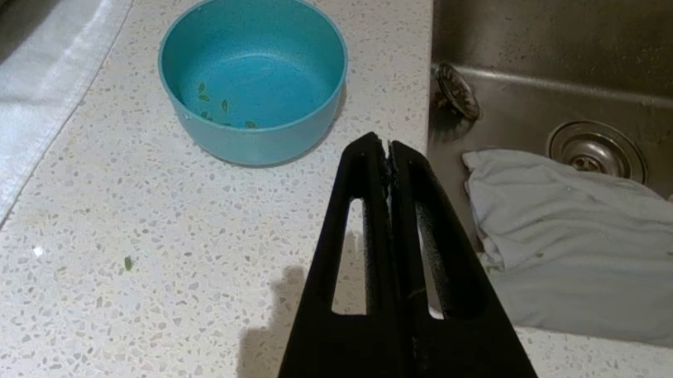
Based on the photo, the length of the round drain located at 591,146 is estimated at 0.115 metres.
